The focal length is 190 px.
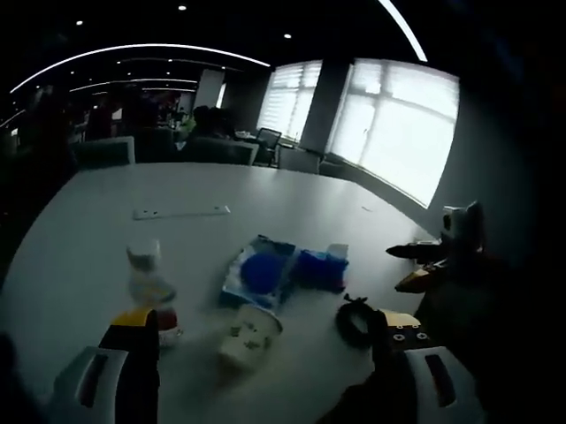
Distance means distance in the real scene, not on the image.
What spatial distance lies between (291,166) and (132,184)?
1.187 m

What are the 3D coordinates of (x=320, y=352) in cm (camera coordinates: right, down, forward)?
(7.6, 21.4, 25.9)

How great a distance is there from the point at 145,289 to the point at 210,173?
31.11 inches

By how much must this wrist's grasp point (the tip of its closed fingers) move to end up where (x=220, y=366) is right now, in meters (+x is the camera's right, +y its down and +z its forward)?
(-0.077, 0.155, 0.085)

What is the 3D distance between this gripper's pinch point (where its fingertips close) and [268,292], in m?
0.228

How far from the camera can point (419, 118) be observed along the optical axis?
4.977 ft

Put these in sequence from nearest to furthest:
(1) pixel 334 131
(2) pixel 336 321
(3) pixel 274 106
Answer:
(2) pixel 336 321
(1) pixel 334 131
(3) pixel 274 106

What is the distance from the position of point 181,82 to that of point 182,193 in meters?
5.598

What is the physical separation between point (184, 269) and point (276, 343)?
9.00 inches

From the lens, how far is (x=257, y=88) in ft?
13.978

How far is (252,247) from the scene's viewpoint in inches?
16.87

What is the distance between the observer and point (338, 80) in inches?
93.39

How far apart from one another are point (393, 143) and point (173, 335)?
2.746m

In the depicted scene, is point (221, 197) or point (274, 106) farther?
point (274, 106)

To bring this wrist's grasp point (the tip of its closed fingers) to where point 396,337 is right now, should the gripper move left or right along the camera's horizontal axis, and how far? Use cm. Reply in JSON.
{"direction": "right", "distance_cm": 6.1}

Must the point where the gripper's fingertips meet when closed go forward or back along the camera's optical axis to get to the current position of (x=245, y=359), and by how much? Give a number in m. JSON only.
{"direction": "forward", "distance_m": 0.072}

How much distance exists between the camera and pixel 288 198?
773mm

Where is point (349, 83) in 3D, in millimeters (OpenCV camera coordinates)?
(1238, -2366, 2281)

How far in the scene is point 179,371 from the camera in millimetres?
182

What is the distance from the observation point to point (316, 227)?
2.000 feet

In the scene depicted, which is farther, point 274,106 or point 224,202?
point 274,106

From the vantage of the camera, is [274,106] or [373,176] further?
[274,106]

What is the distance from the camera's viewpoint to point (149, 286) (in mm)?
144

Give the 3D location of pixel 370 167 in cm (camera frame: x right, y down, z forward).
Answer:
(135.3, -83.0, 235.3)

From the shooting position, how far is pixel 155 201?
52.8cm

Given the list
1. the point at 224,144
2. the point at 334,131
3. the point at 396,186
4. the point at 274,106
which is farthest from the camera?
the point at 274,106

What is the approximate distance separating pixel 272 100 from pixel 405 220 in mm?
4522
